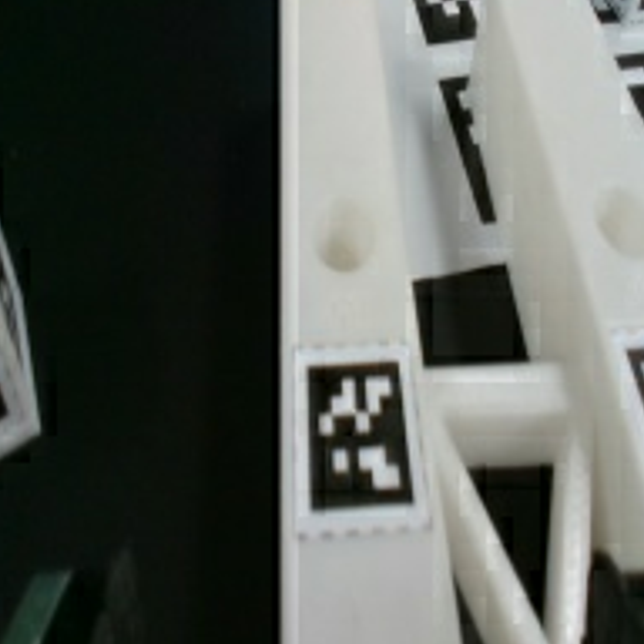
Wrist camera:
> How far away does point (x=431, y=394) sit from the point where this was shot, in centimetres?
11.8
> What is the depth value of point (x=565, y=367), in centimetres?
12.4
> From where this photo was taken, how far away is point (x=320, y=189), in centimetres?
13.3
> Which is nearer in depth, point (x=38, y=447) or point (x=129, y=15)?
point (x=38, y=447)
